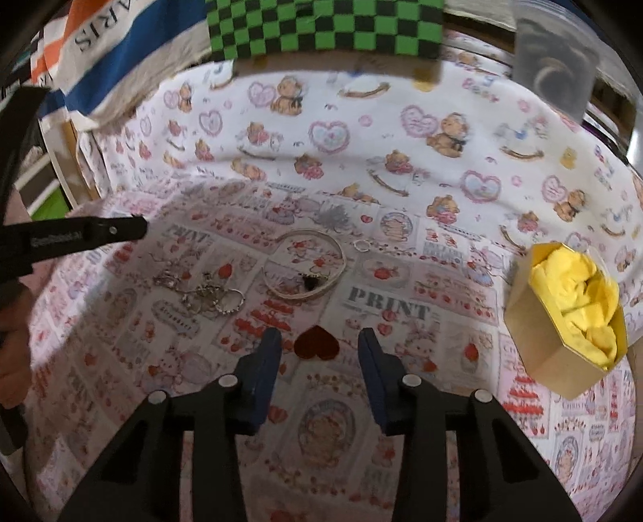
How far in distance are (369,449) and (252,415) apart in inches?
2.74

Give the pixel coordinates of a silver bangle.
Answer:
[305, 264]

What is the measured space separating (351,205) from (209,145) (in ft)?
0.571

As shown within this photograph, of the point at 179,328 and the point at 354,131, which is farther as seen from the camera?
the point at 354,131

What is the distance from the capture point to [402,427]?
0.204 feet

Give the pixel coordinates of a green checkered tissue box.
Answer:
[321,28]

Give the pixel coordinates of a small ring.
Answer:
[361,245]

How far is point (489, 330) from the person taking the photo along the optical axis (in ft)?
0.447

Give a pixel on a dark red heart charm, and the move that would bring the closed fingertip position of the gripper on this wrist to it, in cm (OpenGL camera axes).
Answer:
[316,343], offset (-0.3, -0.5, -0.8)

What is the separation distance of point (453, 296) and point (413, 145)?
11.7 cm

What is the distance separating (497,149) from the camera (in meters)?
0.133

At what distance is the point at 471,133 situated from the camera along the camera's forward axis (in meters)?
0.135

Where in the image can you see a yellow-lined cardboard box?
(563, 317)

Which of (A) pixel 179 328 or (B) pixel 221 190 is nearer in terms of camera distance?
(A) pixel 179 328

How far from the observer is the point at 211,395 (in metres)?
0.066

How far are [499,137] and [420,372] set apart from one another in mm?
173

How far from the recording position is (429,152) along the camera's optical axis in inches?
6.38

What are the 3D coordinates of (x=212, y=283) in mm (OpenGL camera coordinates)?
(-76, -9, -163)

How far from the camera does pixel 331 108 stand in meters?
0.165

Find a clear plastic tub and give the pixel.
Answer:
(551, 60)

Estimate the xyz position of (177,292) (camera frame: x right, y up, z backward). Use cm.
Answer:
(-10.3, -1.6, -15.6)

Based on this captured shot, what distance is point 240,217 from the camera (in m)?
0.207

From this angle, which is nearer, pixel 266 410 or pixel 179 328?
pixel 266 410
